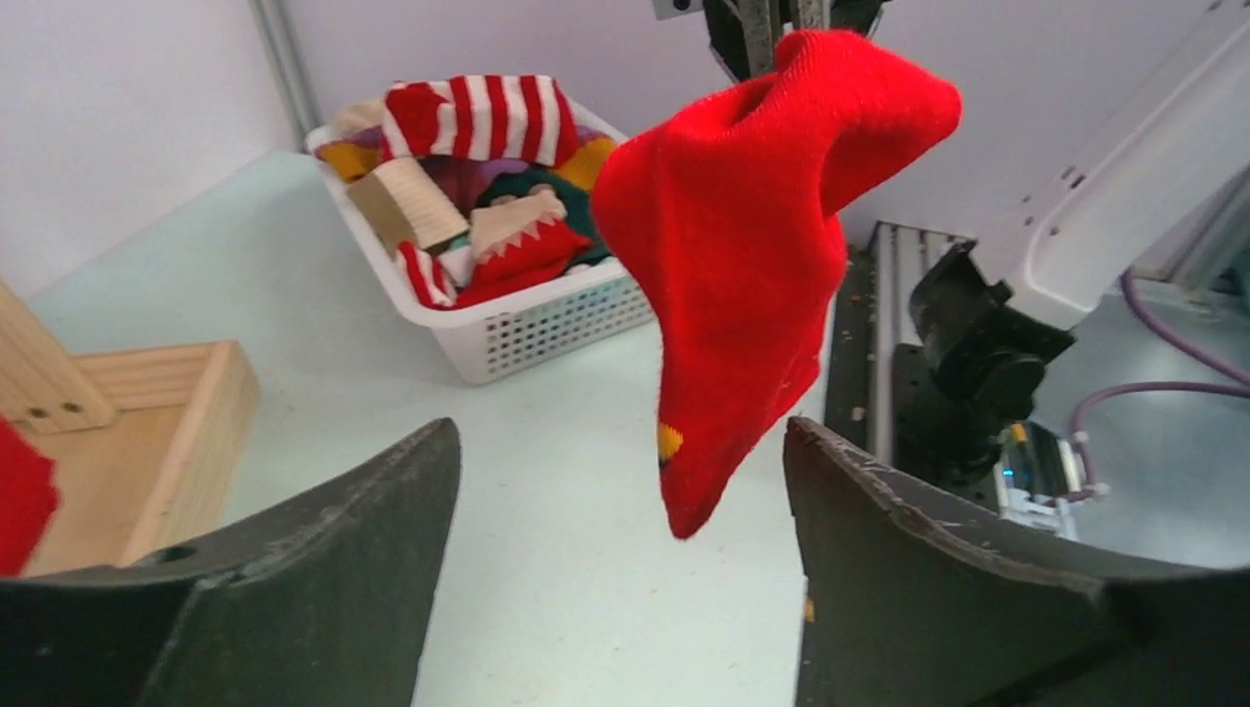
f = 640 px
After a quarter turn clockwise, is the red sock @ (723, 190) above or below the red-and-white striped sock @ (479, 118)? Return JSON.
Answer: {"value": "below"}
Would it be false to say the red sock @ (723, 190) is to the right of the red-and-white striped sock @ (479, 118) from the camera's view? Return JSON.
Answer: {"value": "no"}
